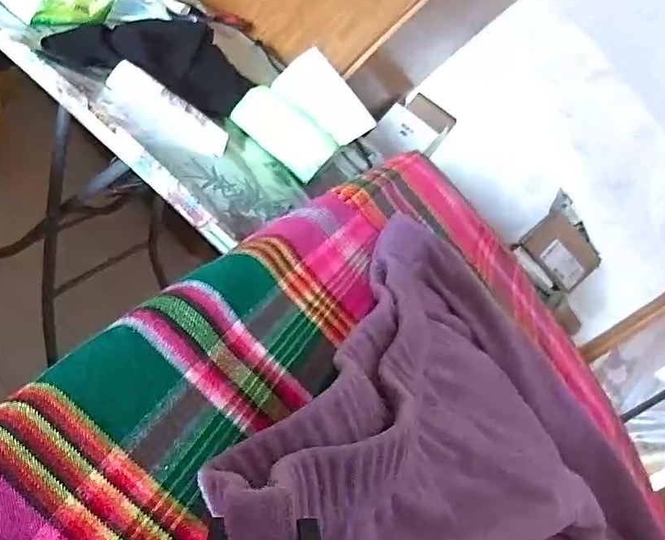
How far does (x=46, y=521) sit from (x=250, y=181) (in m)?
0.483

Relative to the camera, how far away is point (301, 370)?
0.663 ft

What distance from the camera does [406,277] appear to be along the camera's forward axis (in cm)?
28.6

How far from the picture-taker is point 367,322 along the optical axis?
0.232 meters

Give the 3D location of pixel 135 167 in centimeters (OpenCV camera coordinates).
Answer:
(-18.3, -10.6, 45.5)

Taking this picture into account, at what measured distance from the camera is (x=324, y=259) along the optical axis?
272 millimetres

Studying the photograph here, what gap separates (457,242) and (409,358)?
0.277 m

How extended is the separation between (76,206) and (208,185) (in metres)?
0.361

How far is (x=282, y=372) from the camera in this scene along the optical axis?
19.3cm

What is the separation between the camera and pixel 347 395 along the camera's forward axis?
17.6 cm

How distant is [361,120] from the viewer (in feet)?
2.002

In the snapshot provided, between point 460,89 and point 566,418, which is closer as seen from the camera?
point 566,418

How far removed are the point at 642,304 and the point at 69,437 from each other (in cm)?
167.1

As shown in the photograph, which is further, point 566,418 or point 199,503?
point 566,418

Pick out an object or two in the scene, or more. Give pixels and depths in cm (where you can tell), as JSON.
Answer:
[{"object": "folding bench", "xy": [142, 125], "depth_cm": 47.9}, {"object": "purple fleece garment", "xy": [479, 428]}]

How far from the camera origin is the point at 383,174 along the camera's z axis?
0.438 meters

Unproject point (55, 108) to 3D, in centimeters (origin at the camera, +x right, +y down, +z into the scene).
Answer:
(-79.2, -53.6, 131.2)

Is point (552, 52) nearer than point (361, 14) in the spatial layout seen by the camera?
No
